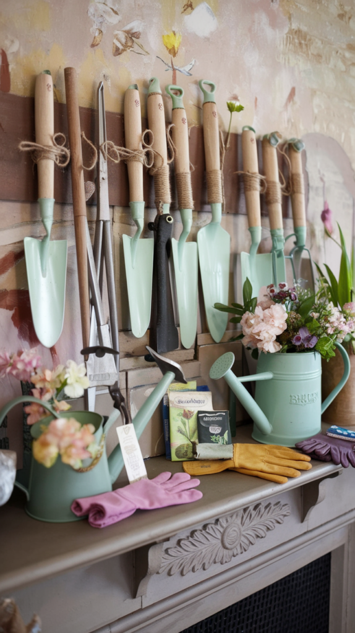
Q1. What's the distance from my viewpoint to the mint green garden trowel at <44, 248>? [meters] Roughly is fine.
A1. 1.09 meters.

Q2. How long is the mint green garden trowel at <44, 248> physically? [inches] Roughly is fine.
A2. 17 inches.

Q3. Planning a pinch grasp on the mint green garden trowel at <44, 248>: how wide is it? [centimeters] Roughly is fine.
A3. 6 centimeters.

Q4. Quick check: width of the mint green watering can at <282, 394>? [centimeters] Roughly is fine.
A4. 16 centimeters.

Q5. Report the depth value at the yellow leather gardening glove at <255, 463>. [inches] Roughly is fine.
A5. 44 inches.

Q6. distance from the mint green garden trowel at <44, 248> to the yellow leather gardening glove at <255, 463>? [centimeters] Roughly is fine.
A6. 50 centimeters.

